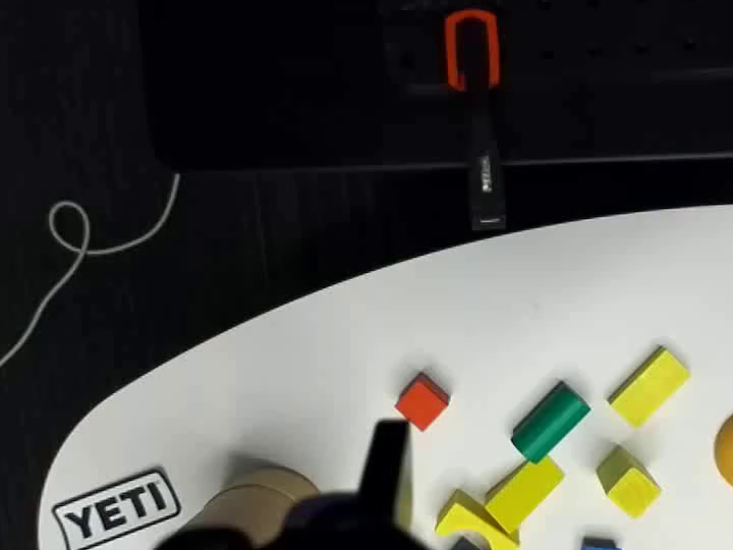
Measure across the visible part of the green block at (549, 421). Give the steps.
True size ≈ 5.9 cm
Endpoints: (520, 452), (576, 394)
Apparent size = √((576 − 520)² + (452 − 394)²) = 81 px
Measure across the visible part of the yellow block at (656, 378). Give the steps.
True size ≈ 5.8 cm
Endpoints: (621, 415), (676, 359)
Apparent size = √((676 − 621)² + (415 − 359)²) = 78 px
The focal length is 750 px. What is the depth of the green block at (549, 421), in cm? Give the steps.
Depth = focal length × true size / apparent size = 750 × 5.9 / 81 = 54.6 cm
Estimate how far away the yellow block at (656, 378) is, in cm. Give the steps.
Depth = focal length × true size / apparent size = 750 × 5.8 / 78 = 55.8 cm
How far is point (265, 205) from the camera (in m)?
1.321
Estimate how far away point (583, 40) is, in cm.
48.3
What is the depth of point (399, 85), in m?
0.491
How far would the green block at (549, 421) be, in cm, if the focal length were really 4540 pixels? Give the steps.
Depth = focal length × true size / apparent size = 4540 × 5.9 / 81 = 330.7 cm
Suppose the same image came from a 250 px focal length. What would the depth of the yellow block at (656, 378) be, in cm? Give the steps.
Depth = focal length × true size / apparent size = 250 × 5.8 / 78 = 18.6 cm
